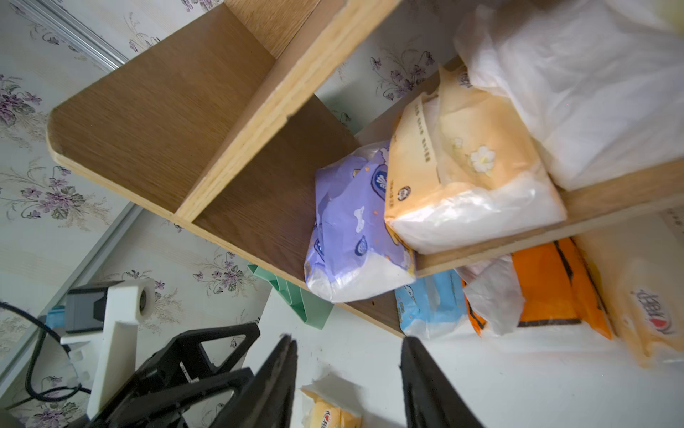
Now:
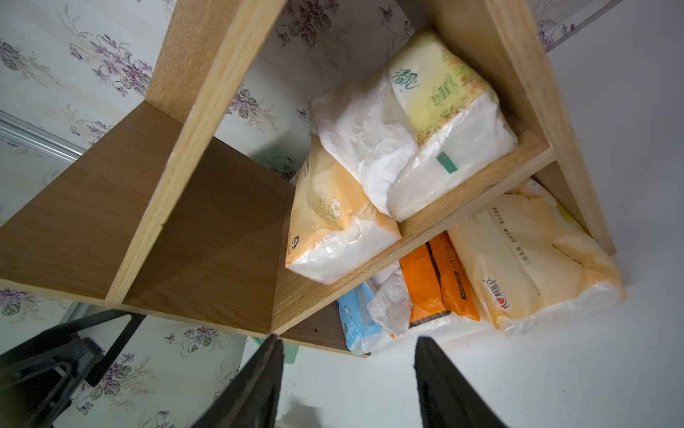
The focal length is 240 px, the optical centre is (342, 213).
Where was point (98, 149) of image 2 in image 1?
[175, 42]
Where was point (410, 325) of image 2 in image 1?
[519, 325]
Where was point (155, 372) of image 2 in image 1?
[182, 305]
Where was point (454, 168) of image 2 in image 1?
out of view
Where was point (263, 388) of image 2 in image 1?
on the gripper
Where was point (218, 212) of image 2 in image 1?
[288, 149]
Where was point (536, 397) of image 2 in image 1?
out of view
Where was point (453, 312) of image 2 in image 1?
[585, 323]
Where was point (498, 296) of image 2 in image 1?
[655, 317]
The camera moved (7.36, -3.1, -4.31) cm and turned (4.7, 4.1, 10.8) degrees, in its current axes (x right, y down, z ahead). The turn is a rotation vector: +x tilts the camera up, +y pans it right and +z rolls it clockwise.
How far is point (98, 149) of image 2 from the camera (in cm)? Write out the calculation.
In image 1: (175, 42)
Lens distortion: small, but non-square pixels can throw off triangulation
Depth by eye ≈ 25.6 cm
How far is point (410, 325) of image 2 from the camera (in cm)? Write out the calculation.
In image 1: (519, 325)
Lens distortion: small
Without the rotation = (519, 325) rotated by (-4.7, -4.1, -10.8) degrees = (518, 310)
Parallax in x = 518 - 410 = 108 px
Pixels from centre = 518 - 342 = 176 px
Depth = (focal length · move right - pixels from centre · move ahead) / parallax = (240 · 7.36 - 176 · (-4.31)) / 108 = (1766.4 - (-758.56)) / 108 = 2524.96 / 108 = 23.4 cm
